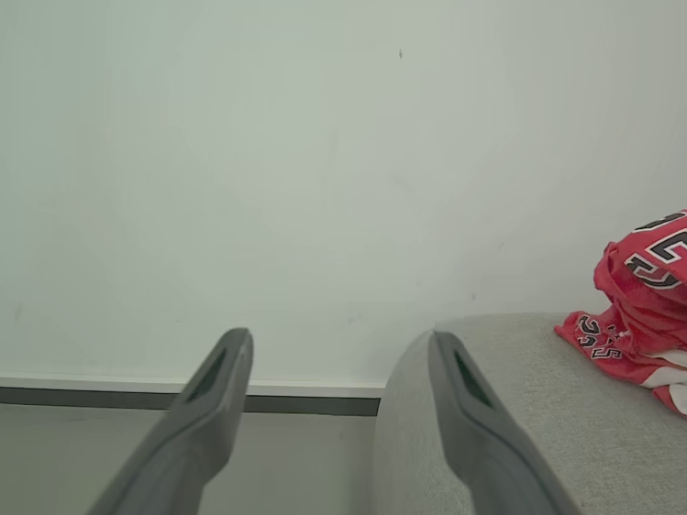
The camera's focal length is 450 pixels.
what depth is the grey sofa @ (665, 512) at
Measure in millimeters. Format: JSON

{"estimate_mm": 232}

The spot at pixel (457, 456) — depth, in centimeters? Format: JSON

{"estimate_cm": 8.2}

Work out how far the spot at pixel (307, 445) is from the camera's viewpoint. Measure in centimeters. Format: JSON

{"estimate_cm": 74.5}

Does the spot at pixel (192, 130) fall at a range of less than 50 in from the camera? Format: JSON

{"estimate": true}

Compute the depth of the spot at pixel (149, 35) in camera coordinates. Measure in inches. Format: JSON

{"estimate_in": 23.9}

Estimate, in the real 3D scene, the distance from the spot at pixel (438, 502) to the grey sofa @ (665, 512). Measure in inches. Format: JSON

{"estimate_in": 5.4}

